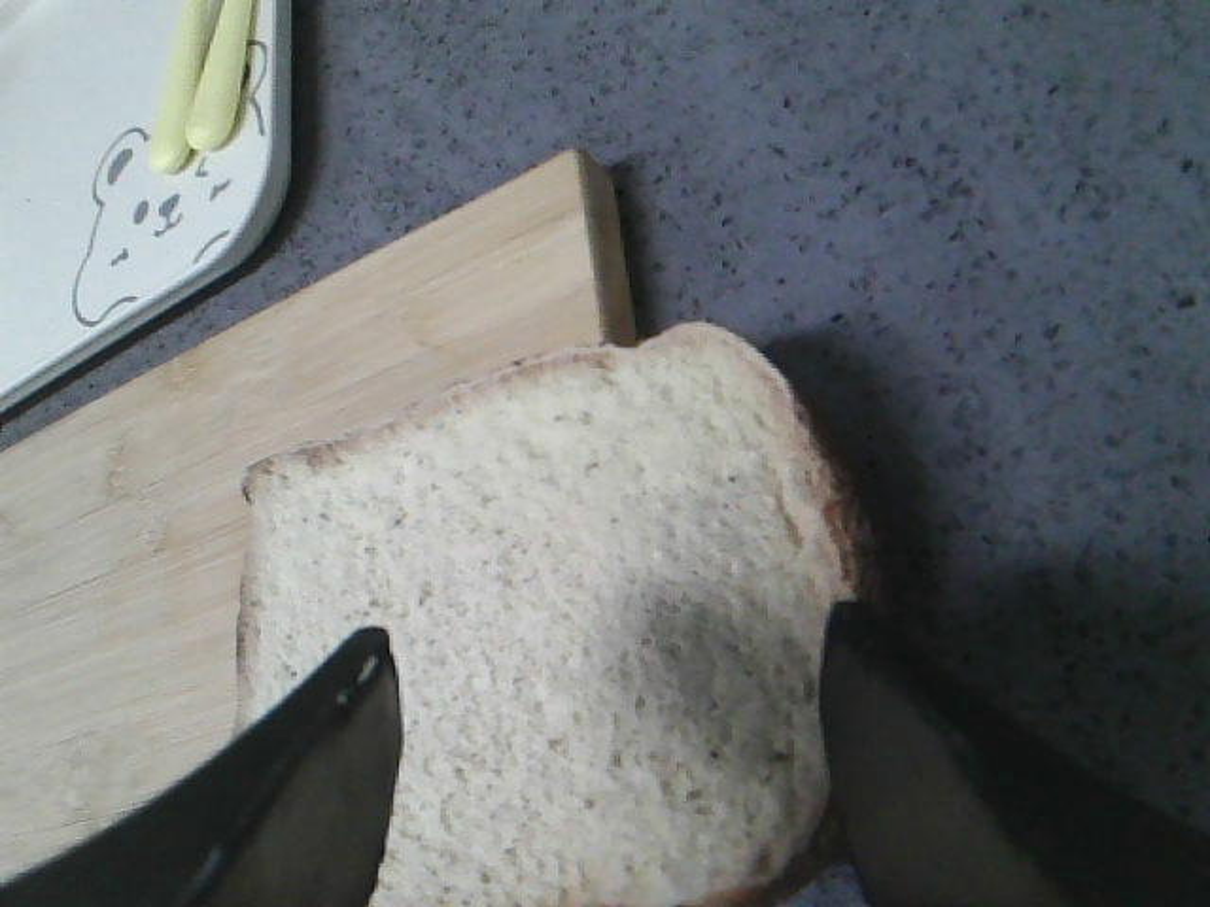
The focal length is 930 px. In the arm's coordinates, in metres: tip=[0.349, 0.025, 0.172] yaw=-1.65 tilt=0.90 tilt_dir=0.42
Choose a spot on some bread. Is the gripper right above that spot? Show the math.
Bread: at (598, 547)
Where the gripper would land: (741, 711)
Gap right in the picture ≈ -0.024 m
Gap up in the picture ≈ 0.029 m
Picture right, in the arm's axes = (cos(yaw), sin(yaw)) = (cos(-1.65), sin(-1.65)) = (-0.079, -0.997)
Picture up, in the arm's axes = (-sin(yaw), cos(yaw)) = (0.997, -0.079)
Move = gap right × picture right + gap up × picture up = -0.024 × (-0.079, -0.997) + 0.029 × (0.997, -0.079) = (0.031, 0.022) m
Goal = tip + move = (0.349, 0.025) + (0.031, 0.022) = (0.380, 0.047) m
Length of the move = √(0.031² + 0.022²) = 0.038 m
Lined up (within 0.02 m)? 0.038 ≥ 0.02, so no
